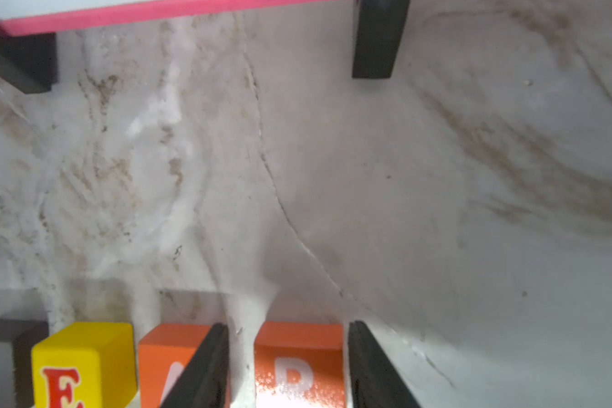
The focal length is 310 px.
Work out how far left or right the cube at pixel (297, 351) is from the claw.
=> 0.002 m to the right
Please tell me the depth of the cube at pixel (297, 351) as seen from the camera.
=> 0.097 m
